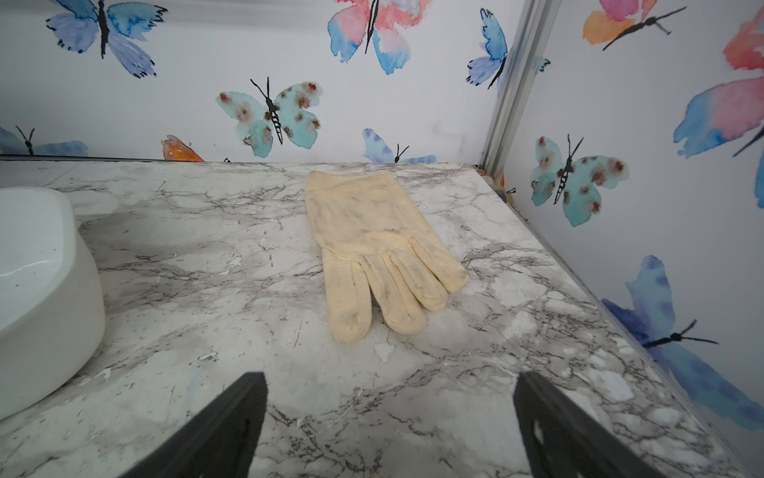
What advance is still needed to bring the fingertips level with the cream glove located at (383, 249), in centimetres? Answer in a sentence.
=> The remaining forward travel before the fingers are even with the cream glove located at (383, 249) is 17.8 centimetres.
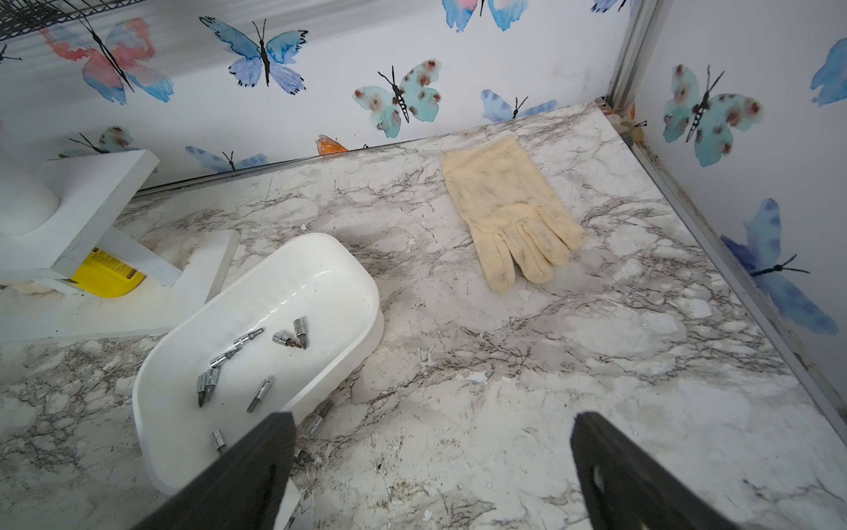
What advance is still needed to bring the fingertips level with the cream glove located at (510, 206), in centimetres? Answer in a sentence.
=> The remaining forward travel before the fingers are even with the cream glove located at (510, 206) is 33.3 centimetres.
